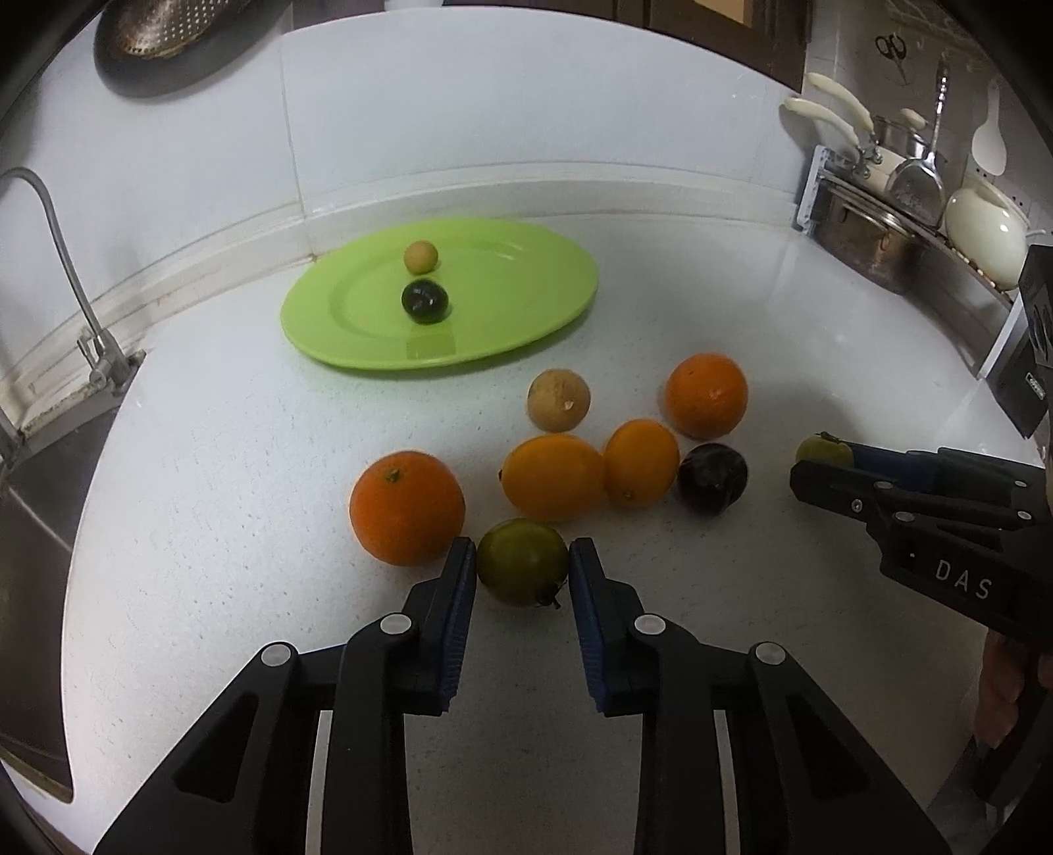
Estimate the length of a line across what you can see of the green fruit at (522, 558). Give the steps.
Real size: about 2.6 cm
Opposite edges: (522, 518), (522, 606)
Apparent size = 606 - 518 = 88 px
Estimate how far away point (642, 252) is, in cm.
33.5
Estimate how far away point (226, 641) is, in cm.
11.3
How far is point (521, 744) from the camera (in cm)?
10.1
